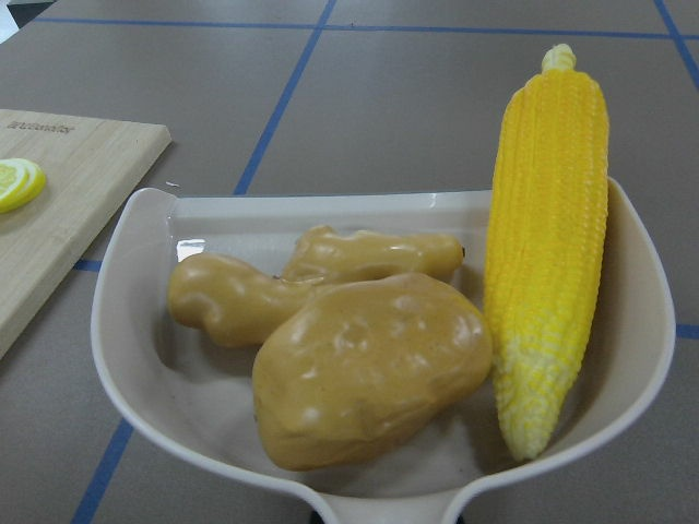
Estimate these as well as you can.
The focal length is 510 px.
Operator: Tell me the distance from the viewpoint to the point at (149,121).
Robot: about 19.5 in
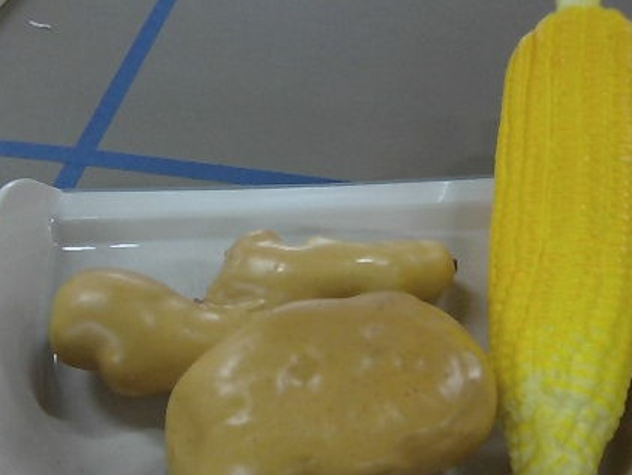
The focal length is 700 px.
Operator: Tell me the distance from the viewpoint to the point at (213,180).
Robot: about 11.7 in
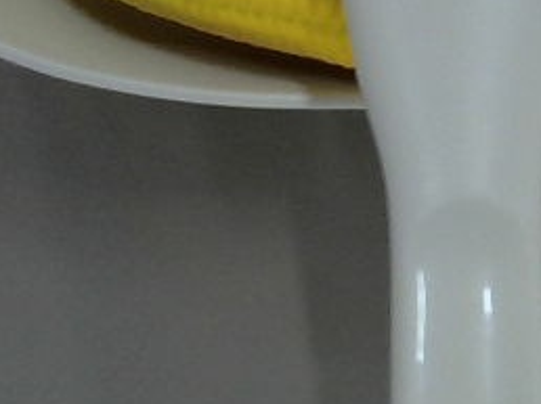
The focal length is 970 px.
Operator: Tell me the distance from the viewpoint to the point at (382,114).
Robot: about 5.5 in
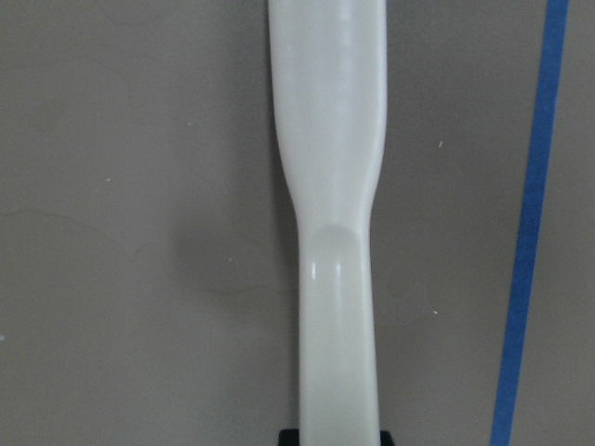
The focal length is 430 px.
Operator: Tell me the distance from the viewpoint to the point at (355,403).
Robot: about 5.2 in
